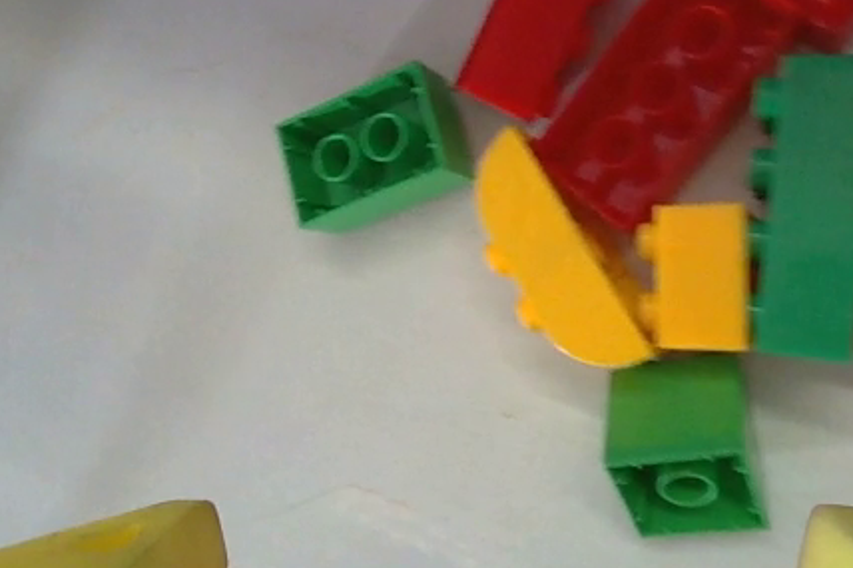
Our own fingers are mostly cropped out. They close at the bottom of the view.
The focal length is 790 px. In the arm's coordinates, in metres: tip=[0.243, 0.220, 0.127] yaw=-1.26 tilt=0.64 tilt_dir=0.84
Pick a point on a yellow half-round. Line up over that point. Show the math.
Yellow half-round: pixel (557, 252)
Where the gripper would land: (648, 441)
Offset right in the picture: about -0.020 m
Offset up in the picture: about 0.042 m
Picture right, in the arm's axes = (cos(yaw), sin(yaw)) = (cos(-1.26), sin(-1.26)) = (0.306, -0.952)
Picture up, in the arm's axes = (-sin(yaw), cos(yaw)) = (0.952, 0.306)
Move = offset right * picture right + offset up * picture up = -0.020 * (0.306, -0.952) + 0.042 * (0.952, 0.306) = (0.034, 0.032) m
Goal = tip + move = (0.243, 0.220) + (0.034, 0.032) = (0.277, 0.252) m
Distance to move = sqrt(0.034^2 + 0.032^2) = 0.047 m
Lined up before moving (within 0.02 m)? 0.047 >= 0.02, so no
